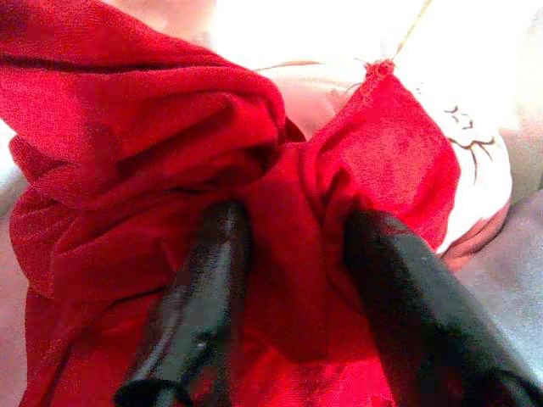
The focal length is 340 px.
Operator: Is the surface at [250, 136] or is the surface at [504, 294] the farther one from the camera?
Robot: surface at [504, 294]
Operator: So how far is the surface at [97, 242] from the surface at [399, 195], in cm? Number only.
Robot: 8.8
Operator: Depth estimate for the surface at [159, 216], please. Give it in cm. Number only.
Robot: 9.4
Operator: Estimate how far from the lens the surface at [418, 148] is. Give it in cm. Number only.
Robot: 10.7
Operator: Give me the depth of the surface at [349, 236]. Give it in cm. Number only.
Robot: 8.9
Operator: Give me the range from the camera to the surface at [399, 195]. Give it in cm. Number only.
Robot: 10.0
